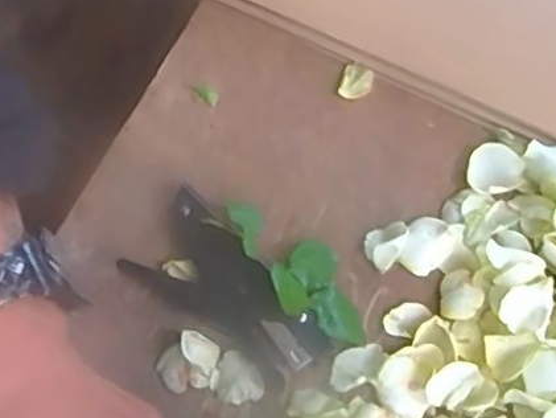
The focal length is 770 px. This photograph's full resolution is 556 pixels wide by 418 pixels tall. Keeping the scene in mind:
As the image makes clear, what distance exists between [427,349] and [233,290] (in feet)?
0.448

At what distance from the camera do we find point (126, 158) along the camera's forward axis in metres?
0.566

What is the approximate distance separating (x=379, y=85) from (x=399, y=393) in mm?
233

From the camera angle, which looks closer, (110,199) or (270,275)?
(270,275)

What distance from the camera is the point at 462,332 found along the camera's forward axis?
0.514 meters

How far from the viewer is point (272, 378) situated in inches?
20.49

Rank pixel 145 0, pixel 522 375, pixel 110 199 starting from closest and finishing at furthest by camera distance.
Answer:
pixel 522 375
pixel 110 199
pixel 145 0

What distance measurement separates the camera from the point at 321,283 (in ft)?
1.724

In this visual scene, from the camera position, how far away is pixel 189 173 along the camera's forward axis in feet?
1.835

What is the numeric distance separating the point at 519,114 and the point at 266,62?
196 mm

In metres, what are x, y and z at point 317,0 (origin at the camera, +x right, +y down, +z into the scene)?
(0.031, -0.161, 0.596)

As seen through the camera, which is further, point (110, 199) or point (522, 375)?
point (110, 199)

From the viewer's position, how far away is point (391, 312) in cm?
52.7

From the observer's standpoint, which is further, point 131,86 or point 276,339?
point 131,86

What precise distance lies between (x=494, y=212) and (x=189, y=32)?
266 mm

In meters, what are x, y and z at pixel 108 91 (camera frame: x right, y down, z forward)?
(-0.320, -0.221, 1.453)

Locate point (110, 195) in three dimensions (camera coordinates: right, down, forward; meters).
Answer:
(-0.122, -0.010, 0.559)

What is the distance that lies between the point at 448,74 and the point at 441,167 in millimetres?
70

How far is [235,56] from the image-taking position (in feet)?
1.966

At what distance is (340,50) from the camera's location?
0.591m

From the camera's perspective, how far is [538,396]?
0.479m

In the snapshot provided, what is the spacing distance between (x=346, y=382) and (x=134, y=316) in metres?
0.152

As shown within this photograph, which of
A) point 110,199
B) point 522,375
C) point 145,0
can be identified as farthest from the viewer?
point 145,0
